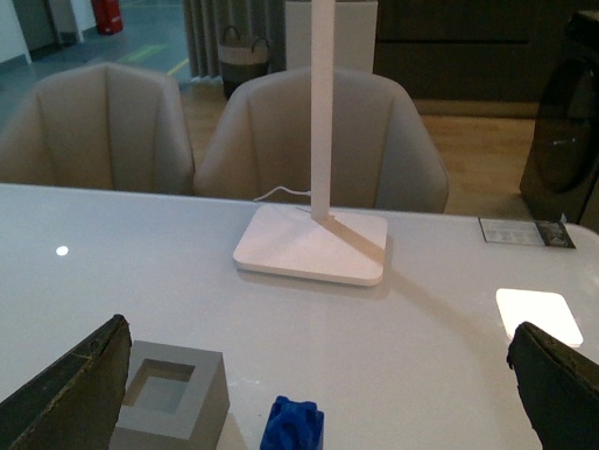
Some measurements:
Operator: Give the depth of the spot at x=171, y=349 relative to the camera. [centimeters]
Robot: about 42.9 cm
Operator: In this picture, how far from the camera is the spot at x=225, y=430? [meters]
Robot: about 0.447 m
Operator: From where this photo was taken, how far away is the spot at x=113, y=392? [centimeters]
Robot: about 8.8 cm
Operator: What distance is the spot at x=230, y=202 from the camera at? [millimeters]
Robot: about 863 mm
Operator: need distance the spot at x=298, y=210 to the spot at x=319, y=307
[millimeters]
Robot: about 210 mm
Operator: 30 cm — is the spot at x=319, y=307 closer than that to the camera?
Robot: no
